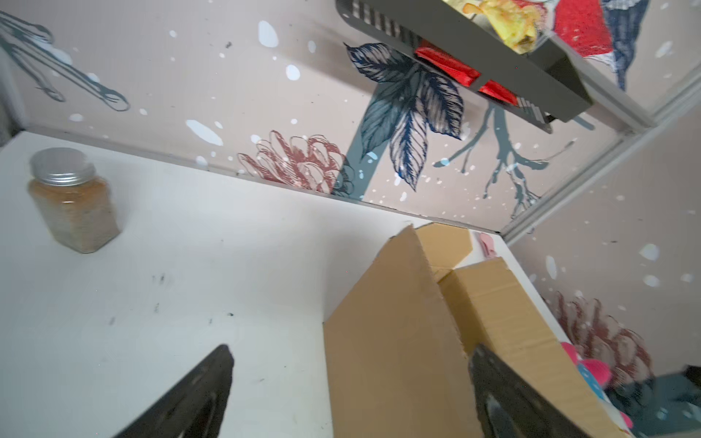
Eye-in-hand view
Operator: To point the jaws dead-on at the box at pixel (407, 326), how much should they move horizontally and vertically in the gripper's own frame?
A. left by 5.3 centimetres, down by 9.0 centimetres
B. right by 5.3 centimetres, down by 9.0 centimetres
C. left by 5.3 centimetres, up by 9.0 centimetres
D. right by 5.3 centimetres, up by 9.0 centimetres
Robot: B. right by 5.3 centimetres, down by 9.0 centimetres
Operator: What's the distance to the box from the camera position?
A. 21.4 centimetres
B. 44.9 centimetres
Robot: A. 21.4 centimetres
